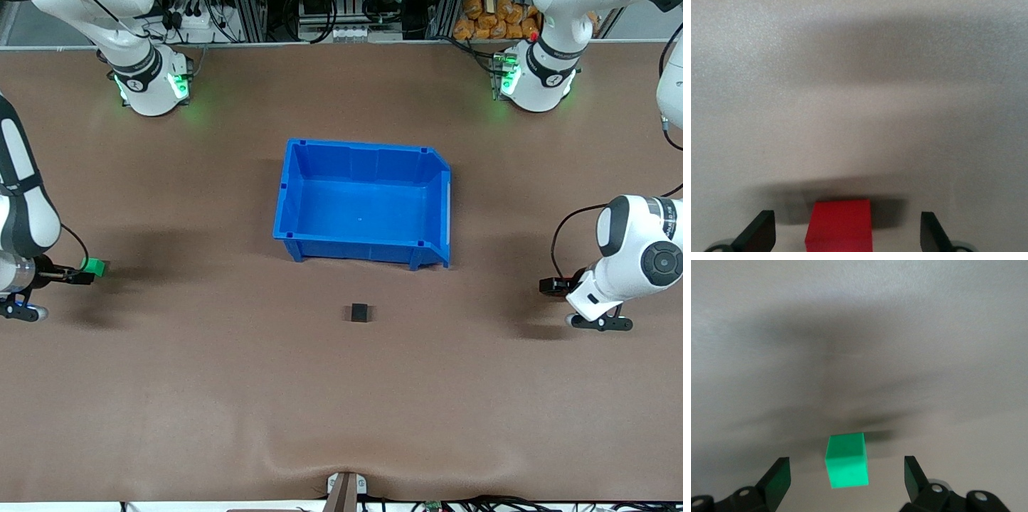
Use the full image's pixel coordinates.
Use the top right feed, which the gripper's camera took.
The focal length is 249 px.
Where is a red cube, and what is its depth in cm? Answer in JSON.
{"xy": [840, 239], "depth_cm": 12.3}
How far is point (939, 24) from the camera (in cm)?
12.3
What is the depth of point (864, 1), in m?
0.120
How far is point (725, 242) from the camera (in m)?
0.166
